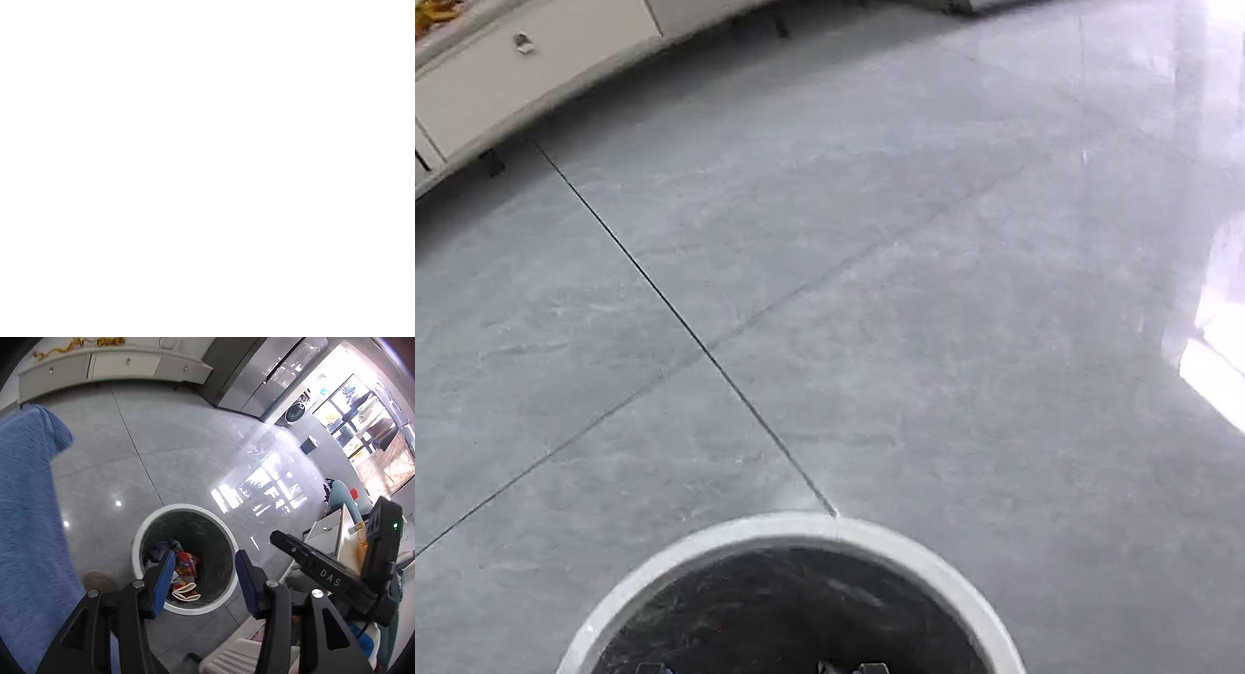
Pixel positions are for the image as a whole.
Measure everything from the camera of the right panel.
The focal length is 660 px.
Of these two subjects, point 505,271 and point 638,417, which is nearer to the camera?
point 638,417

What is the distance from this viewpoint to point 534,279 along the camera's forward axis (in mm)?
1035

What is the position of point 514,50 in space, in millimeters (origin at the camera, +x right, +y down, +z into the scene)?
(-628, -659, 1199)

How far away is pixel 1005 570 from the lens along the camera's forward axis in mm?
545

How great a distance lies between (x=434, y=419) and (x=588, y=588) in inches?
17.73

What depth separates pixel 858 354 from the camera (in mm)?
758

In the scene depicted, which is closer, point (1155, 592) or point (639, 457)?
point (1155, 592)

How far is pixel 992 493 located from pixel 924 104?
803 mm

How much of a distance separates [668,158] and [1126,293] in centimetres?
84.8

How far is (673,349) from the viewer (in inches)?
32.60

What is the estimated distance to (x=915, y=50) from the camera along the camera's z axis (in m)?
1.354

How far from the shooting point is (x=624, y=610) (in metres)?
0.306

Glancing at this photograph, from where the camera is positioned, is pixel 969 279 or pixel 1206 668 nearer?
pixel 1206 668

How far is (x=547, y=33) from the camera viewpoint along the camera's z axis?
48.10 inches

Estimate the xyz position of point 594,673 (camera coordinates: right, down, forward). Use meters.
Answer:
(-0.122, 0.170, 0.290)

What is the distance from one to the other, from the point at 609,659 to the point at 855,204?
2.544 ft

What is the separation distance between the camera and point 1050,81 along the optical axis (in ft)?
3.820
